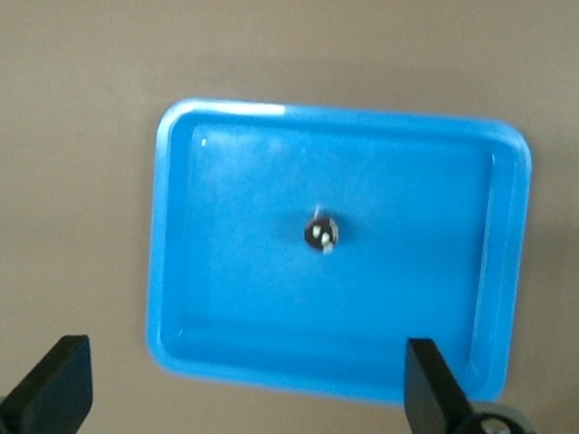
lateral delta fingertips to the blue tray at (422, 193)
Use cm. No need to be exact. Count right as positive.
+14
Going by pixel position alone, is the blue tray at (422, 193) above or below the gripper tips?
above
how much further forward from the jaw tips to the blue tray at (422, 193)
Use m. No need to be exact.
0.33
